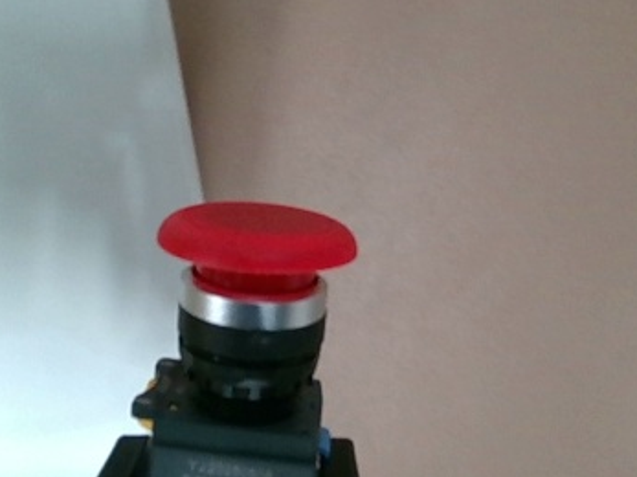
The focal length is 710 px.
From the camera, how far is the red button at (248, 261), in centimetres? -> 12.7 centimetres
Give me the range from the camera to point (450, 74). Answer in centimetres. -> 35.9 centimetres
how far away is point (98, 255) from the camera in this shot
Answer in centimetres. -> 21.5 centimetres
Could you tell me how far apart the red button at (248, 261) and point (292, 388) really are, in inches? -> 1.1 inches
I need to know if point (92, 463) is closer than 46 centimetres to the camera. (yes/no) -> Yes
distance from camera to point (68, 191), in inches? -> 8.3 inches
